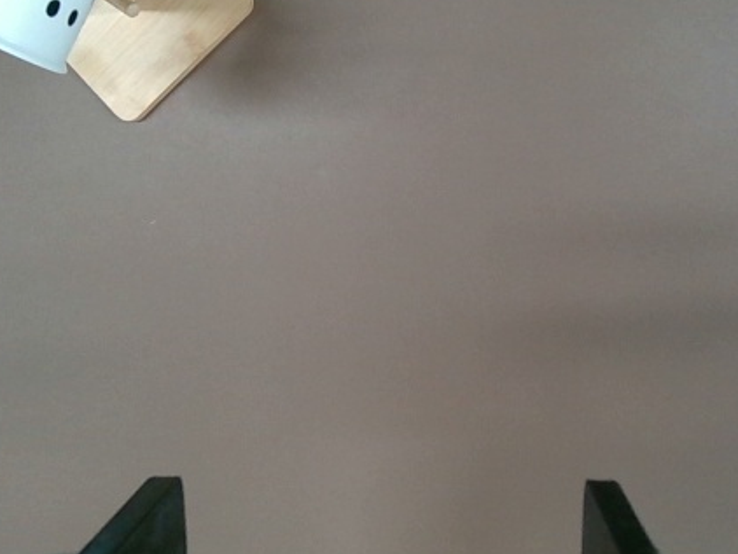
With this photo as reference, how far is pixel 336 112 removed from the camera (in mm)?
604

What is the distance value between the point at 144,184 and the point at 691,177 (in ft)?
1.621

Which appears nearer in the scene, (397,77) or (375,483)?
(397,77)

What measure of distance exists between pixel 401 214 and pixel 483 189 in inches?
3.04

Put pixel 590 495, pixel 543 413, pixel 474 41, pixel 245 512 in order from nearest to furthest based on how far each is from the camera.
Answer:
pixel 590 495, pixel 474 41, pixel 543 413, pixel 245 512

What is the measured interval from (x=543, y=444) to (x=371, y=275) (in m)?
0.229

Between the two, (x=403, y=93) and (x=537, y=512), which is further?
(x=537, y=512)

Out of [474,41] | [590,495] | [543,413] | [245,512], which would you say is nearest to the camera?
[590,495]

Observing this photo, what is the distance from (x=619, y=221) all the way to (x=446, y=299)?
17.2cm

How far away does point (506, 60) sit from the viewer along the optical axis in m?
0.579

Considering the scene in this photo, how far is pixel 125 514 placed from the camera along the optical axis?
0.137 meters

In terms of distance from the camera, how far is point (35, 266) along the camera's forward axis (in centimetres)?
66.2

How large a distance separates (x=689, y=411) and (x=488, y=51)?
1.245 ft

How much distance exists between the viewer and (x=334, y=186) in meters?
0.616

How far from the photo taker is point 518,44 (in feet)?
1.886

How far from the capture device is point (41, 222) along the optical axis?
2.146 ft

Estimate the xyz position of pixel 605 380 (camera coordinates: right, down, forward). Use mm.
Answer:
(221, 96, 617)

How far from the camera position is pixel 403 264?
2.036 feet

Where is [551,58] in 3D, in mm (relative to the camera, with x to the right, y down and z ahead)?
(159, -190, 574)

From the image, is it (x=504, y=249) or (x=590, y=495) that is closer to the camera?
(x=590, y=495)

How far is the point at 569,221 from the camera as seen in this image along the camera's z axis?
59.6cm

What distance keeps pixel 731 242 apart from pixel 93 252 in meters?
0.586

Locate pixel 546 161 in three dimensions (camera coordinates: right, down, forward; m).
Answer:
(0.158, -0.103, 0.589)
